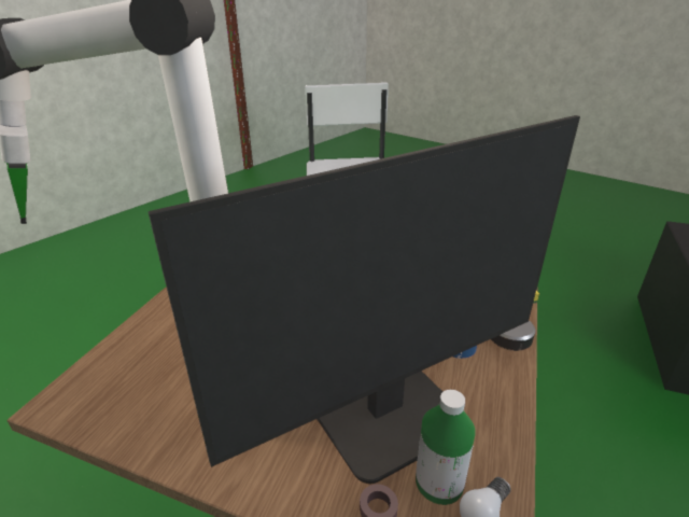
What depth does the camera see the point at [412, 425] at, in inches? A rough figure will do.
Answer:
30 in
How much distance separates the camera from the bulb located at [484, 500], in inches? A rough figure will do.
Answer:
24 in
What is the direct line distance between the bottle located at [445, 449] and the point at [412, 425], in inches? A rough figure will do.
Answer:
7 in
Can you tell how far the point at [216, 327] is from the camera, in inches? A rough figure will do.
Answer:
20 in
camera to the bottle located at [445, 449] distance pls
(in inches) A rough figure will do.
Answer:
24 in
